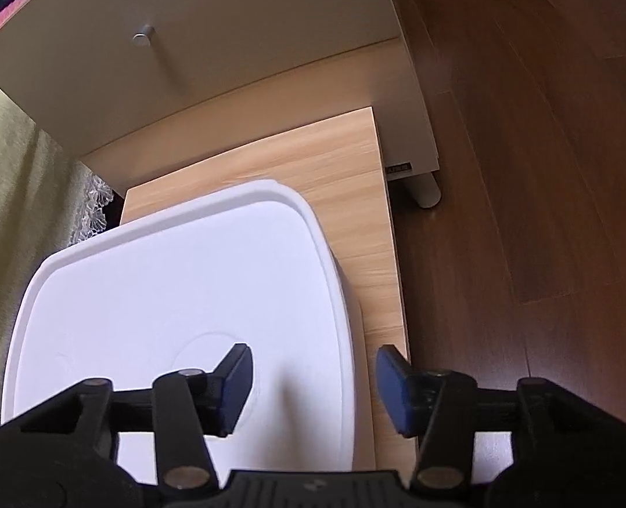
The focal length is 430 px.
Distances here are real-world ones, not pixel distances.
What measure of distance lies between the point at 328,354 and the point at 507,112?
556 mm

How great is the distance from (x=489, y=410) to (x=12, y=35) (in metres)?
0.46

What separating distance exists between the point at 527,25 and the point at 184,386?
85.9 centimetres

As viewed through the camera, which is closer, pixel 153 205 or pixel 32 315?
pixel 32 315

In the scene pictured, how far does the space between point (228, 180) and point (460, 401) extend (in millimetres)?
383

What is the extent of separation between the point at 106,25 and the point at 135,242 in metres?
0.20

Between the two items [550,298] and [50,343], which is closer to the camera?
[50,343]

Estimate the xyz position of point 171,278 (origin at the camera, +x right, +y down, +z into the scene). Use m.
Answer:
(-0.084, 0.014, 0.249)

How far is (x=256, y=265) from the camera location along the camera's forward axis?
22.8 cm

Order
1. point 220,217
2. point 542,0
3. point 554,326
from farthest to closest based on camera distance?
point 542,0, point 554,326, point 220,217

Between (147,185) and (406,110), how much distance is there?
1.005 ft

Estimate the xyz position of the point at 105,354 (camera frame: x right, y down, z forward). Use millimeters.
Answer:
(-130, 63, 247)

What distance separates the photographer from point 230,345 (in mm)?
213

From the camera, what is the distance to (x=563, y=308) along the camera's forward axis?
1.423ft

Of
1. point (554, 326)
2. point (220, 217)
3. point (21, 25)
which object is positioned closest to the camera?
point (220, 217)

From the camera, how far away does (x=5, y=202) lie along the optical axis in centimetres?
46.7

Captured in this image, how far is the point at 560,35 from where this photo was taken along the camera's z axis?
0.63m

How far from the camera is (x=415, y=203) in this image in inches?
22.69

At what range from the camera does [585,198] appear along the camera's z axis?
0.48 m

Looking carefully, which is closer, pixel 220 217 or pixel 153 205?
pixel 220 217

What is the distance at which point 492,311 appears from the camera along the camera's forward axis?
0.47 m

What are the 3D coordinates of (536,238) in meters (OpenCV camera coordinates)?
(0.274, -0.019, 0.485)

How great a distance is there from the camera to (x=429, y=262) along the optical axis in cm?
52.9
